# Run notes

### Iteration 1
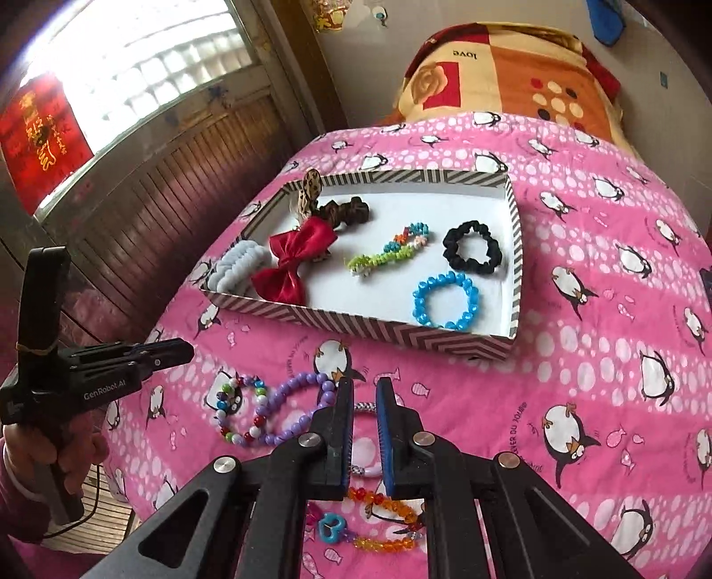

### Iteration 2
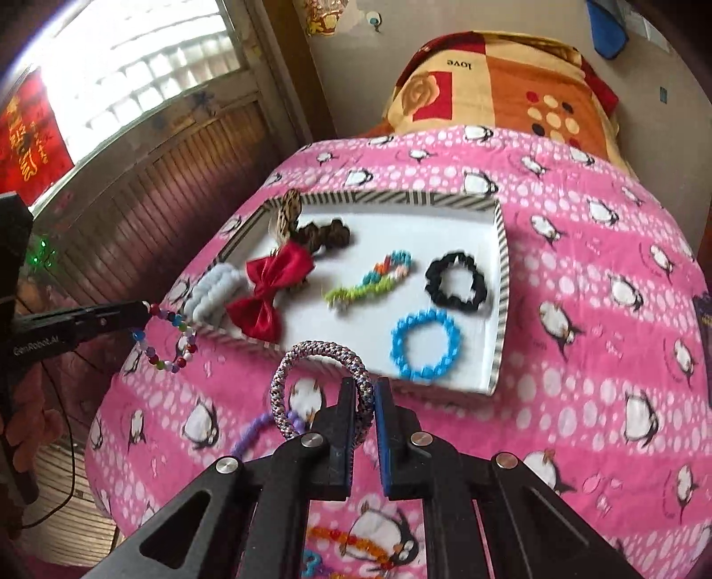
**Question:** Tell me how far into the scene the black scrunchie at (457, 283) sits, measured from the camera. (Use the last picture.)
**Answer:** 24.7 cm

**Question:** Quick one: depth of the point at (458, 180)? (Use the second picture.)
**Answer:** 34.2 cm


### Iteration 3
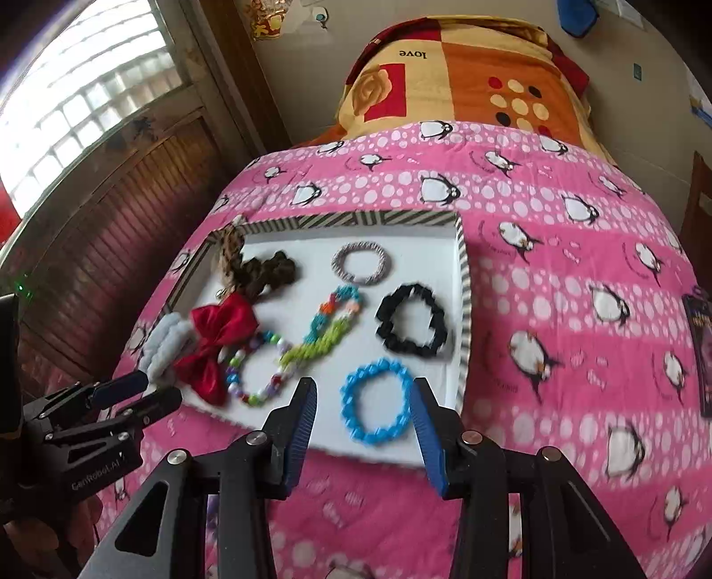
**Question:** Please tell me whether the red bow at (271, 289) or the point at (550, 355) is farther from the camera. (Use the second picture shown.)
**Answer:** the red bow at (271, 289)

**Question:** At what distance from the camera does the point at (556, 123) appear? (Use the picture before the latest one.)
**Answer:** 31.8 cm

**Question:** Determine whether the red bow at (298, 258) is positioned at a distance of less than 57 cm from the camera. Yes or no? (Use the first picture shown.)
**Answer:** yes

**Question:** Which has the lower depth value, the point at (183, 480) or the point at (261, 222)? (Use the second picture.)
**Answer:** the point at (183, 480)

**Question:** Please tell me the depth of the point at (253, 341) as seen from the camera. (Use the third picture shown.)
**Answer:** 24.5 cm

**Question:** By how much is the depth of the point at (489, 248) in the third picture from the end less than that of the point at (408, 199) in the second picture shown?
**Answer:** 7.3 cm

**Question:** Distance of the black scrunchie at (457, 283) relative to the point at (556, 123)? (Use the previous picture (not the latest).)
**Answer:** 44.1 cm

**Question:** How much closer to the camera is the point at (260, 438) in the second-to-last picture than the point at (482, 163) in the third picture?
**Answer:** 10.5 cm

